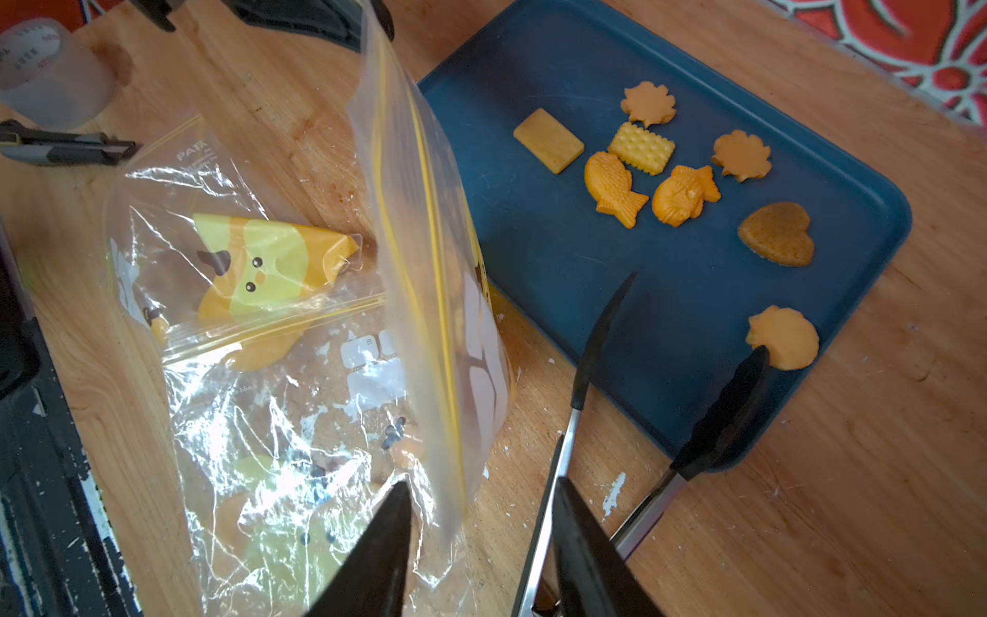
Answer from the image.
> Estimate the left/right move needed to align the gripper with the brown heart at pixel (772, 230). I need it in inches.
Right by 8.5 inches
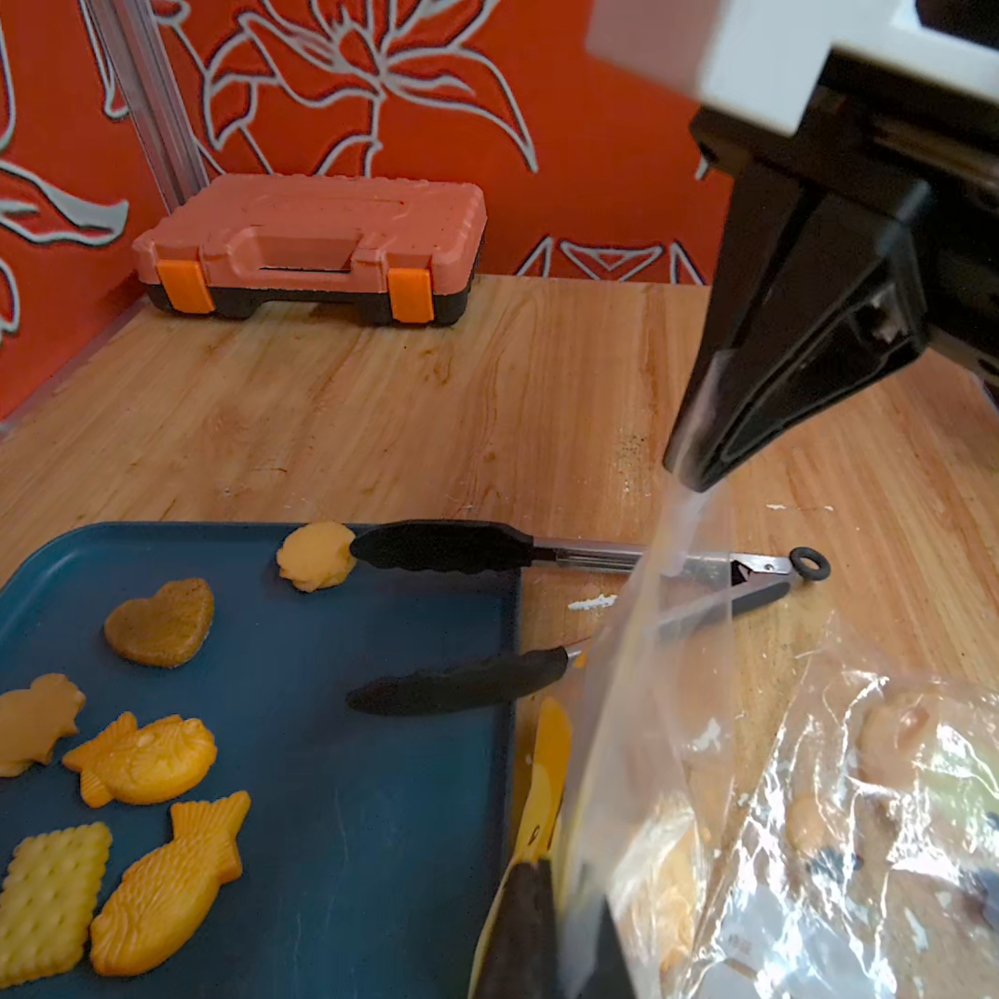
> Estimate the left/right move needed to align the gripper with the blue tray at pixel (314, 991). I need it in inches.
Left by 3.4 inches
